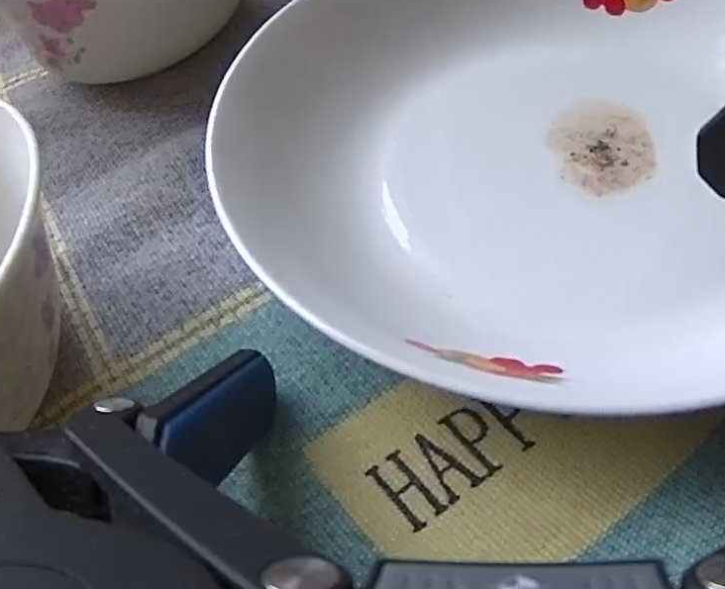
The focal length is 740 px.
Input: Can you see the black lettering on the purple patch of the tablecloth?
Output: Yes, but that patch is yellow.
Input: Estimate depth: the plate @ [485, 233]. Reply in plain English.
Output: The plate @ [485, 233] has a depth from the camera of 17.4 cm.
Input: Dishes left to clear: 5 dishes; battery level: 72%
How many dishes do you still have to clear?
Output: You have me down for 5 dishes left to clear.
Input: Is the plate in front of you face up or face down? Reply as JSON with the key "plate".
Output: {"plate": "face up"}
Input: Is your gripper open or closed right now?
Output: It is open.
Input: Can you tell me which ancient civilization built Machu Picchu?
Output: The Inca.
